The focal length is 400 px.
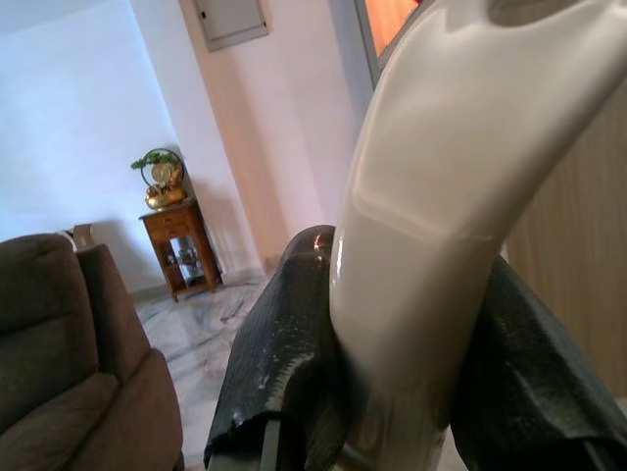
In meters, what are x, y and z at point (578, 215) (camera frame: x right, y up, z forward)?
(0.704, 0.037, 1.059)

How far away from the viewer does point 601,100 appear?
0.215 feet

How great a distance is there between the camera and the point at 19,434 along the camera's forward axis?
913 mm

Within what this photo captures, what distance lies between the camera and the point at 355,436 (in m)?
0.066

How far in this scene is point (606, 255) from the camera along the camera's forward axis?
109.0 cm

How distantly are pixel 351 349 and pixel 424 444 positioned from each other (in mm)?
22

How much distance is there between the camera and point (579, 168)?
1024mm

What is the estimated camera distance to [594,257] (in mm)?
1093

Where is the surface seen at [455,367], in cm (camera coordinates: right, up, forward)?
(2.2, -2.2, 6.3)

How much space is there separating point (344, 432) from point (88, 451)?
3.744ft

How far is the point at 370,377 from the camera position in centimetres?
6.3

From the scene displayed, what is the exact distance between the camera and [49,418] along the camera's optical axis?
3.057ft

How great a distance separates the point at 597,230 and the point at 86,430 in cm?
139.7

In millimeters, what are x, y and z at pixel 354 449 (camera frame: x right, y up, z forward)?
(7, -37, 67)

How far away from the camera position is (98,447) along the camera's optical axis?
95.5 cm
